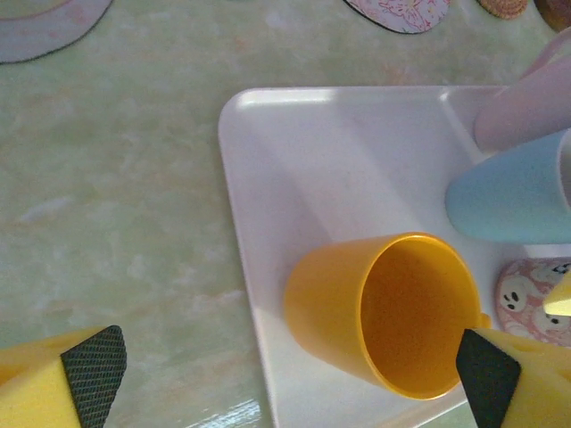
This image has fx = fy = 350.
> Turn the image upside down: which of the yellow cup at x=384, y=307 or the blue cup at x=512, y=198 would now appear lower?
the blue cup
> From the camera's own point of view, is the blue cup at x=512, y=198 toward its left or right?
right
> If the gripper moves right in the camera's view, relative to the yellow cup at x=384, y=307 is it heading toward it or away from it?
toward it
> If the robot exchanged the positions of the yellow cup at x=384, y=307 and the blue cup at x=512, y=198, would the yellow cup at x=384, y=307 appear on the left or right of the blue cup at x=512, y=198?
right
> With a dark bar growing down from the image's top, would the blue cup at x=512, y=198 stay uncovered longer than the yellow cup at x=384, y=307?
no
